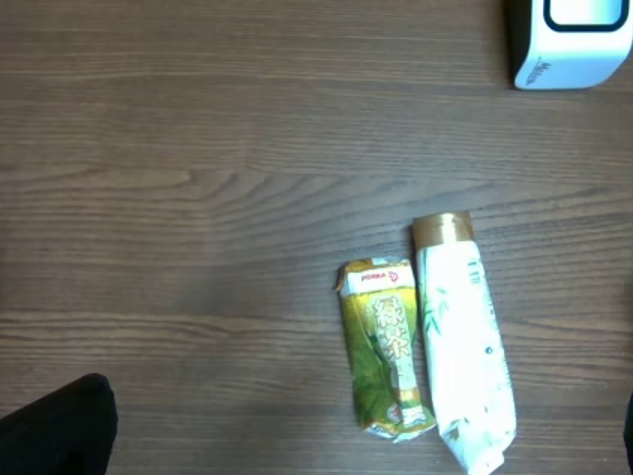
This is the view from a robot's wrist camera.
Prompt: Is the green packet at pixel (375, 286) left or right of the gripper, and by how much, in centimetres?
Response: 1.0 centimetres right

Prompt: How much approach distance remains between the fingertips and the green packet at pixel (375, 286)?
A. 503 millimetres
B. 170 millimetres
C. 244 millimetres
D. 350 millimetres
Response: C. 244 millimetres

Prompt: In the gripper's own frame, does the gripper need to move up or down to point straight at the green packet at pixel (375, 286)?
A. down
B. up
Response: A. down

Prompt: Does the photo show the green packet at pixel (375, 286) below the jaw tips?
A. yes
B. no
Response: B. no

